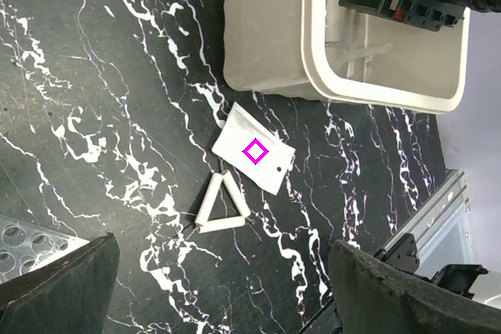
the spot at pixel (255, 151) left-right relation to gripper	right
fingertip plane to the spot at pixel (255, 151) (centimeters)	21
